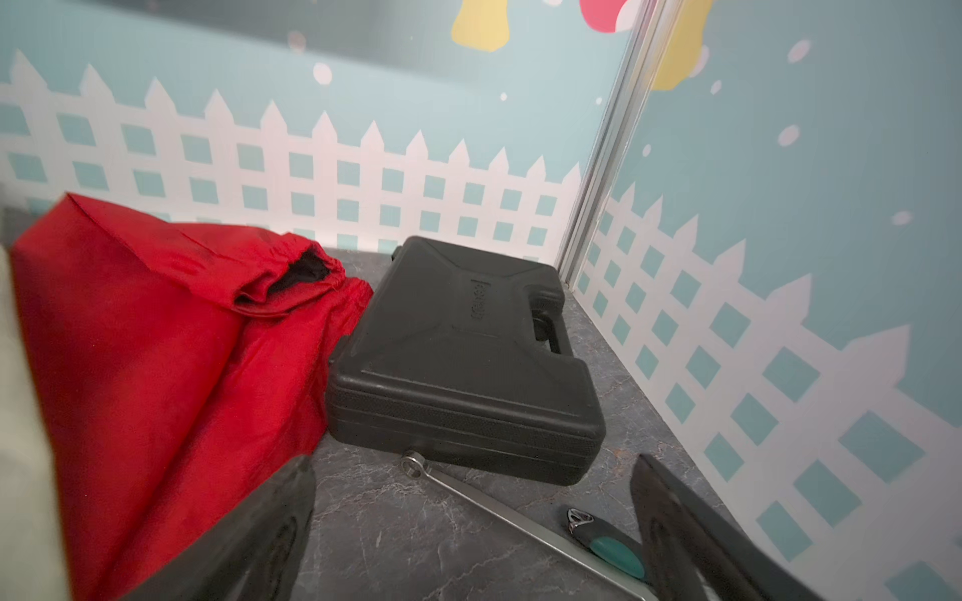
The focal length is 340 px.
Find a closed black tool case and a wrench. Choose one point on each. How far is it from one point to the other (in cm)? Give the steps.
Closed black tool case: pixel (458, 352), depth ≈ 25.0 cm
Wrench: pixel (499, 507), depth ≈ 22.0 cm
Offset in the image plane ≈ 9.4 cm
Depth offset = 25.0 - 22.0 = 3.0 cm
Total distance = √(offset in the image plane² + depth offset²) = √(9.4² + 3.0²) = 9.9 cm
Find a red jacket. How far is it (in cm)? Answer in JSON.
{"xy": [155, 338], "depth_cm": 20.8}
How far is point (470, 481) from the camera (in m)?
0.237
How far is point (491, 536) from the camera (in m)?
0.209
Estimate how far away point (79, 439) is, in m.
0.156
